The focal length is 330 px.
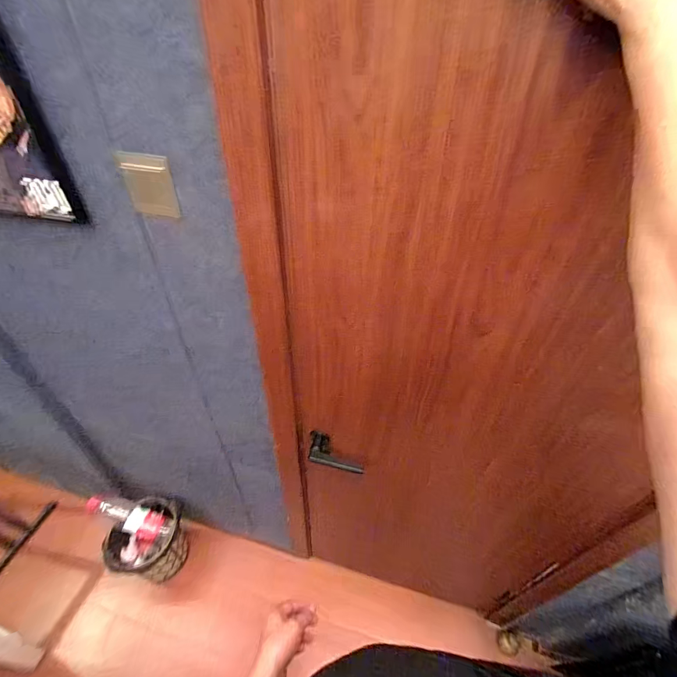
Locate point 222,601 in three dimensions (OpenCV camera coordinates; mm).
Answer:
(-481, 1086, 1359)

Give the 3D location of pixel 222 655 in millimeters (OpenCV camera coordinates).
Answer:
(-447, 1215, 1263)

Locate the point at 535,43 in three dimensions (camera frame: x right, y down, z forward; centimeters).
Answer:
(18.1, -27.1, 30.0)

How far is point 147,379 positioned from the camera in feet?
3.836

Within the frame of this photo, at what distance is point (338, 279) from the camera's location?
516 mm

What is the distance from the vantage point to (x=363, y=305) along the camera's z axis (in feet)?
1.758

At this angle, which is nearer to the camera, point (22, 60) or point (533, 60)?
point (533, 60)

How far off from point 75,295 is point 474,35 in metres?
1.030

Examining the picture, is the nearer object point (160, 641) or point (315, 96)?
point (315, 96)

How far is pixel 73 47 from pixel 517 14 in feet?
1.662

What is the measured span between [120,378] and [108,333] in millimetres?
204

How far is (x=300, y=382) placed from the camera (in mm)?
703

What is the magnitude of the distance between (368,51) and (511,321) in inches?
15.07

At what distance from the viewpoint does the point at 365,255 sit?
477mm

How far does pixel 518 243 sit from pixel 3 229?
0.940 m

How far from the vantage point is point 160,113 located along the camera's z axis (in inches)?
16.59

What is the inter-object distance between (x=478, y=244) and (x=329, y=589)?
1504 millimetres

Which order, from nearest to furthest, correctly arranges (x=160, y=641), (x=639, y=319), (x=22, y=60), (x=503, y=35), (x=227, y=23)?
(x=639, y=319) → (x=503, y=35) → (x=227, y=23) → (x=22, y=60) → (x=160, y=641)

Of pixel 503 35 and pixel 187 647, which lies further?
pixel 187 647

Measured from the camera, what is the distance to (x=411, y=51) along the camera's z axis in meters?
0.326

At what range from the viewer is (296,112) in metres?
0.385

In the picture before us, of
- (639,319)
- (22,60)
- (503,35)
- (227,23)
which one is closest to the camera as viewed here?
(639,319)

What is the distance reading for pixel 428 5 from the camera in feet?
0.993
